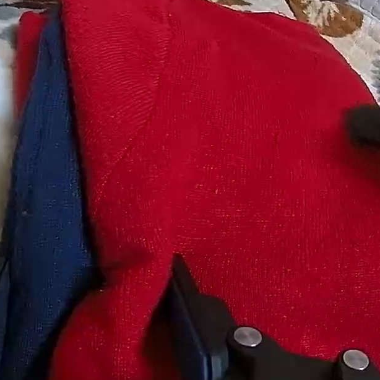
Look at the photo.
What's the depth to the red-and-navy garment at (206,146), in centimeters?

13.5

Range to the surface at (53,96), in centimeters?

12.4

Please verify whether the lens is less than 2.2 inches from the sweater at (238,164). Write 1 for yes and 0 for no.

0

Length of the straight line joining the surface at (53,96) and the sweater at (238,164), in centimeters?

7.0

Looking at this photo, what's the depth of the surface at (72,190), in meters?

0.110

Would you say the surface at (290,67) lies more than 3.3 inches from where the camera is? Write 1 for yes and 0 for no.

1

